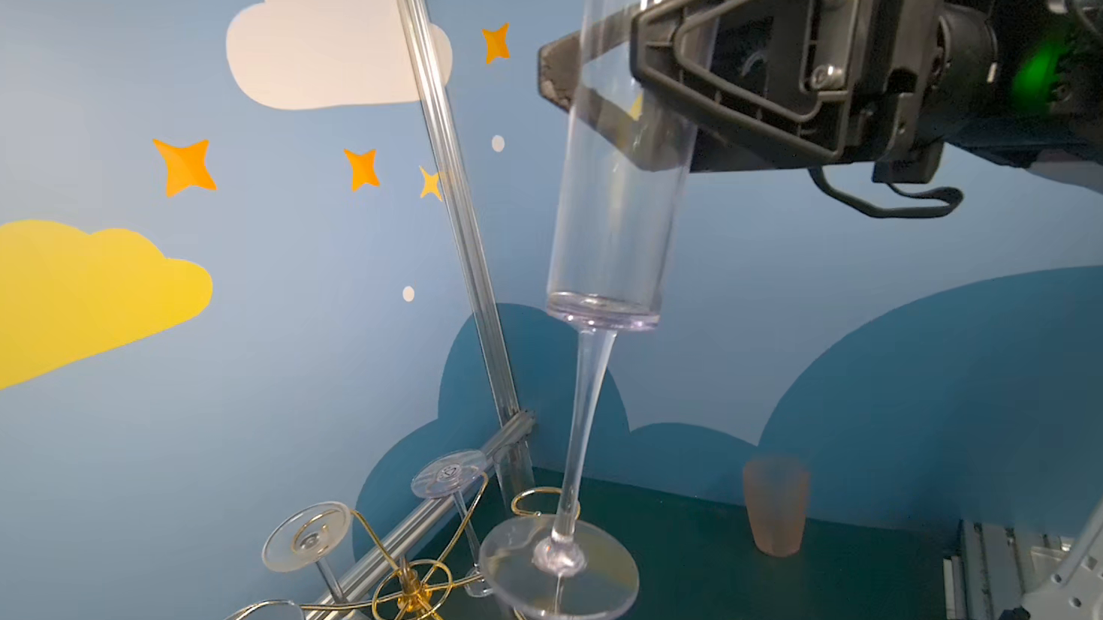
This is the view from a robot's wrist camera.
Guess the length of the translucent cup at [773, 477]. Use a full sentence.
Judging from the image, the translucent cup at [773, 477] is about 12.8 cm long.

